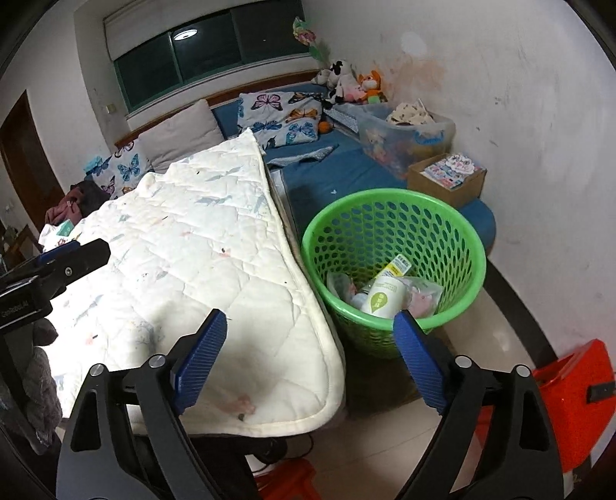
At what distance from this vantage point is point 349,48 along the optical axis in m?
1.225

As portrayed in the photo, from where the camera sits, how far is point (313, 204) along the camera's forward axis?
88.6 cm

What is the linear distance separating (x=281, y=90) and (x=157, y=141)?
978mm

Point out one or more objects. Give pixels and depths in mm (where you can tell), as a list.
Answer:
- white quilt (200, 246): 325 mm
- green perforated basket (458, 235): 333 mm
- beige pillow (181, 135): 1335 mm
- cardboard box (447, 177): 746 mm
- small carton (397, 267): 424 mm
- clear bin (408, 133)

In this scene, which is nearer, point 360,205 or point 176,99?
point 360,205

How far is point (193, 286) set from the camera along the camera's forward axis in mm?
271

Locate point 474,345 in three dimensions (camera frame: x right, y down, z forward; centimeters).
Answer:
(64.7, 38.6, 71.0)

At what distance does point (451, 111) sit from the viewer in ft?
2.436

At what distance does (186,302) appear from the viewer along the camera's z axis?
0.837 ft

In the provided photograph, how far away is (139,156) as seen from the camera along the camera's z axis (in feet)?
4.355

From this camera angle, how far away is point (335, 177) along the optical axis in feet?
3.275

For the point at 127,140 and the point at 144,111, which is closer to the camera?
the point at 127,140

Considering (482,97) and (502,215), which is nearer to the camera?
(482,97)

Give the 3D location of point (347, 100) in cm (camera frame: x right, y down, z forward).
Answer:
(24.1, -96.0, 132.3)

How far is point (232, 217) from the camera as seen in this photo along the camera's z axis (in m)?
0.359

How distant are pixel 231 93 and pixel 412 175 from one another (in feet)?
5.333

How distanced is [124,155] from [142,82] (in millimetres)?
1150

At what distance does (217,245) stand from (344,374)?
9.54 inches
